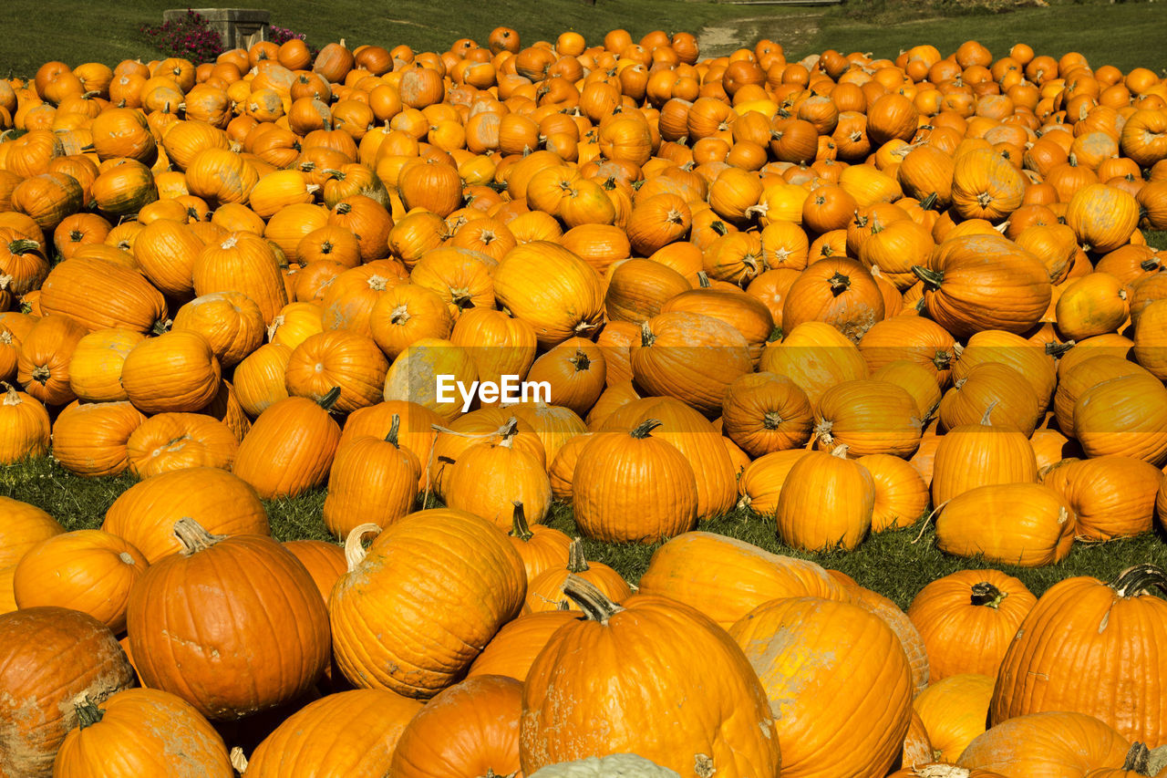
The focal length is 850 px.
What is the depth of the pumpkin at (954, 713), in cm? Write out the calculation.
Edges: (955, 675), (955, 763)
True size ≈ 30.2 cm
Apparent size = 763 − 675 = 88 px
Distance from the camera = focal length × true size / apparent size = 850 × 30.2 / 88 = 291.7 cm
